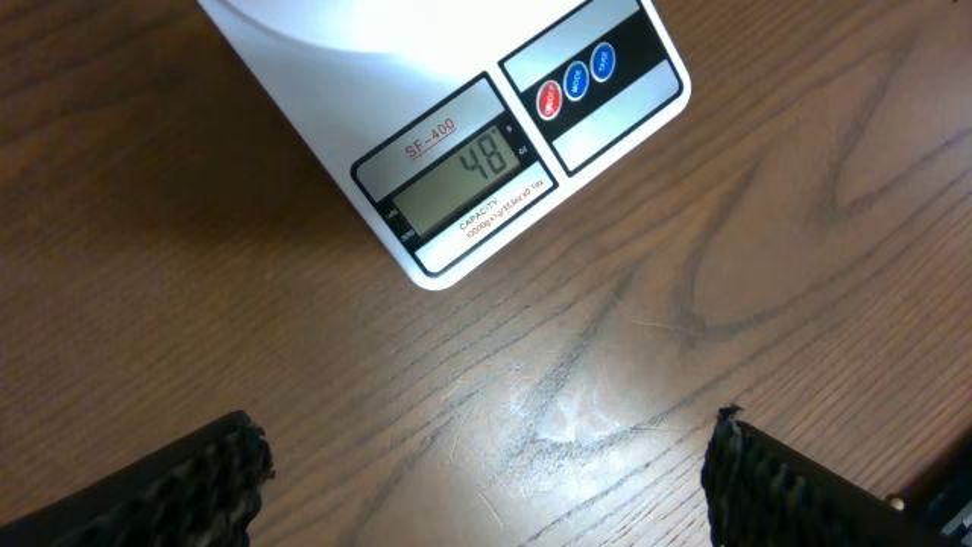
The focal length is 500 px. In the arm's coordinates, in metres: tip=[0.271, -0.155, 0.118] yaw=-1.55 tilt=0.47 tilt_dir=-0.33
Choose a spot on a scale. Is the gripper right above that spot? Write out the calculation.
Scale: pixel (463, 105)
Spot straight below the gripper: (438, 346)
Gap right in the image: about 0.008 m
Gap up in the image: about 0.099 m
Image right, in the arm's axes = (cos(yaw), sin(yaw)) = (cos(-1.55), sin(-1.55)) = (0.021, -1.000)
Image up, in the arm's axes = (-sin(yaw), cos(yaw)) = (1.000, 0.021)
Move = gap right * image right + gap up * image up = 0.008 * (0.021, -1.000) + 0.099 * (1.000, 0.021) = (0.099, -0.006) m
Goal = tip + move = (0.271, -0.155) + (0.099, -0.006) = (0.370, -0.161) m
Length of the move = sqrt(0.099^2 + (-0.006)^2) = 0.099 m
Lined up (within 0.02 m)? 0.099 >= 0.02, so no
